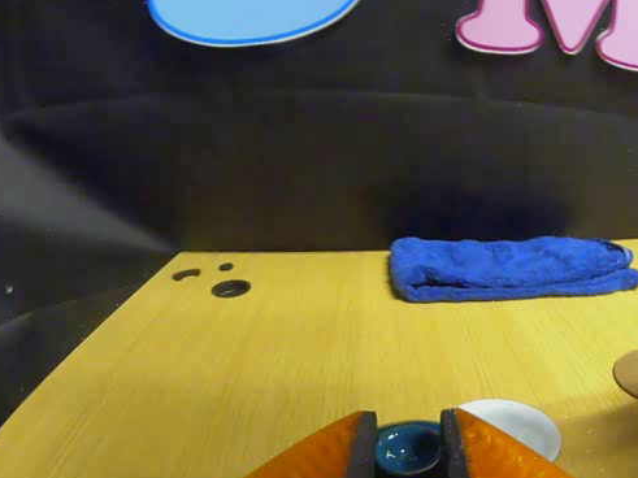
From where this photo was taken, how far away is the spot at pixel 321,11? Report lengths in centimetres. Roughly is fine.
43
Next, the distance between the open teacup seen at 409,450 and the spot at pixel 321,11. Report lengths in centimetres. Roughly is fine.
50
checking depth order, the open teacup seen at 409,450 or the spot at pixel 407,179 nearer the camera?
open teacup seen at 409,450
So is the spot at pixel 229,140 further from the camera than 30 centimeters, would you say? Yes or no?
yes
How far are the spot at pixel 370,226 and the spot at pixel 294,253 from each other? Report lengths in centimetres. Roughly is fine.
14
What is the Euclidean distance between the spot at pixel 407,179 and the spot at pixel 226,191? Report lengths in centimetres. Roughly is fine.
26
